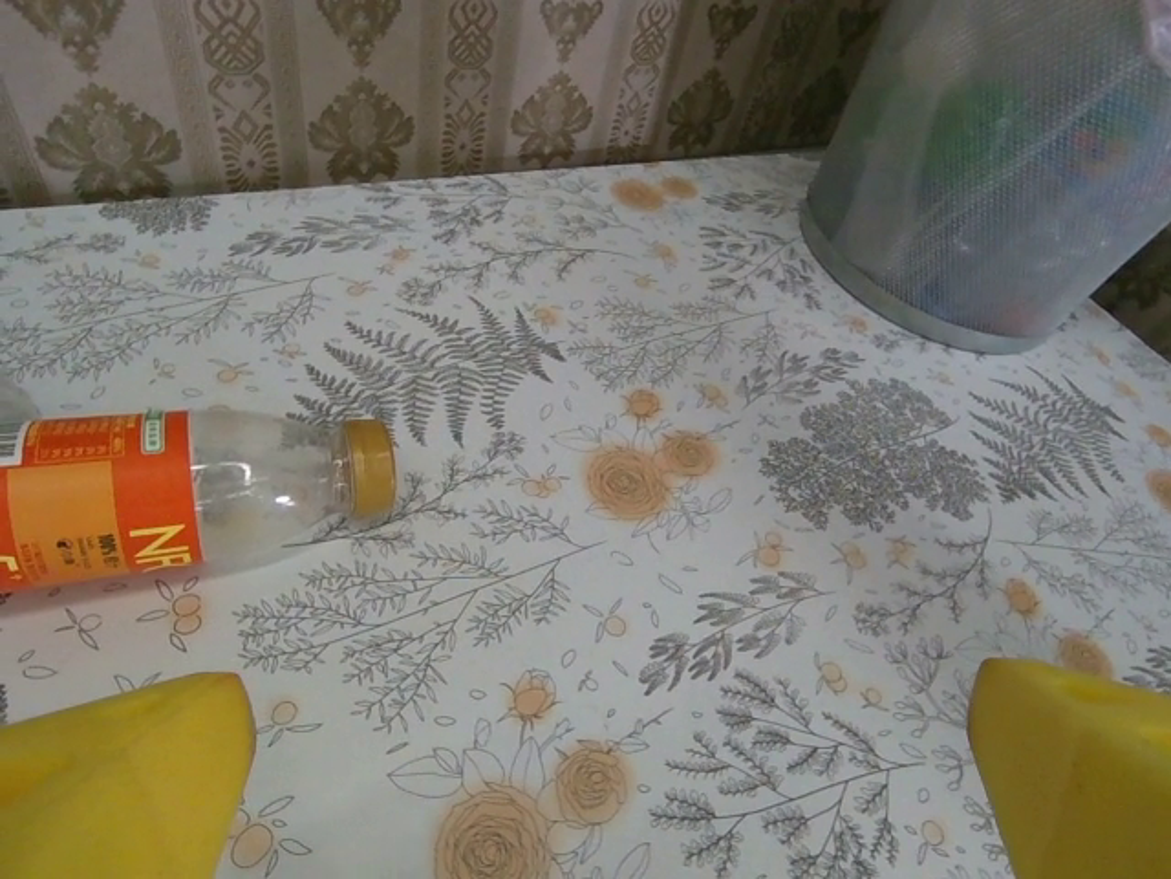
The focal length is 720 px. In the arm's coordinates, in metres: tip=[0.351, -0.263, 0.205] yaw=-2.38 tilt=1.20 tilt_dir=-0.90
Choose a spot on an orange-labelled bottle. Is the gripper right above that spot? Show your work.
Orange-labelled bottle: pixel (174, 497)
Spot straight below the gripper: below the picture
Gap right in the picture ≈ -0.119 m
Gap up in the picture ≈ 0.112 m
Picture right, in the arm's axes = (cos(yaw), sin(yaw)) = (cos(-2.38), sin(-2.38)) = (-0.724, -0.690)
Picture up, in the arm's axes = (-sin(yaw), cos(yaw)) = (0.690, -0.724)
Move = gap right × picture right + gap up × picture up = -0.119 × (-0.724, -0.690) + 0.112 × (0.690, -0.724) = (0.163, 0.001) m
New position = tip + move = (0.351, -0.263) + (0.163, 0.001) = (0.514, -0.262) m
Length of the move = √(0.163² + 0.001²) = 0.163 m
Lined up (within 0.02 m)? 0.163 ≥ 0.02, so no
